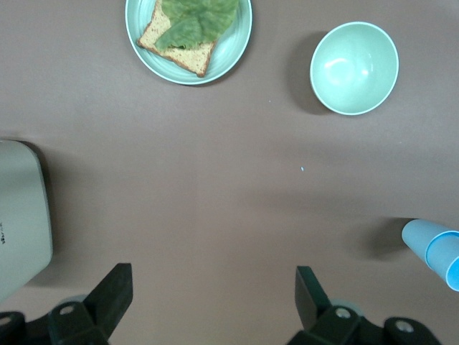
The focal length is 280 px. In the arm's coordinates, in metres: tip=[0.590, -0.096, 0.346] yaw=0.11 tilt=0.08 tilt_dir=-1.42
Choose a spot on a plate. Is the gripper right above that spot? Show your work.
Plate: at (232, 44)
Spot straight below the gripper: (225, 177)
Offset right in the picture ≈ 0.018 m
Offset up in the picture ≈ 0.224 m
Picture right, in the arm's axes = (cos(yaw), sin(yaw)) = (cos(0.11), sin(0.11)) = (0.994, 0.110)
Picture up, in the arm's axes = (-sin(yaw), cos(yaw)) = (-0.110, 0.994)
Move = offset right · picture right + offset up · picture up = 0.018 · (0.994, 0.110) + 0.224 · (-0.110, 0.994) = (-0.007, 0.225) m
Target = tip + move = (0.590, -0.096) + (-0.007, 0.225) = (0.583, 0.129) m
Distance to move = √((-0.007)² + 0.225²) = 0.225 m
Lined up (within 0.02 m)? 0.225 ≥ 0.02, so no
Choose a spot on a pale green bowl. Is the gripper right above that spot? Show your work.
Pale green bowl: at (354, 64)
Spot straight below the gripper: (225, 177)
Offset right in the picture ≈ 0.220 m
Offset up in the picture ≈ 0.189 m
Picture right, in the arm's axes = (cos(yaw), sin(yaw)) = (cos(0.11), sin(0.11)) = (0.994, 0.110)
Picture up, in the arm's axes = (-sin(yaw), cos(yaw)) = (-0.110, 0.994)
Move = offset right · picture right + offset up · picture up = 0.220 · (0.994, 0.110) + 0.189 · (-0.110, 0.994) = (0.198, 0.212) m
Target = tip + move = (0.590, -0.096) + (0.198, 0.212) = (0.788, 0.116) m
Distance to move = √(0.198² + 0.212²) = 0.290 m
Lined up (within 0.02 m)? 0.290 ≥ 0.02, so no
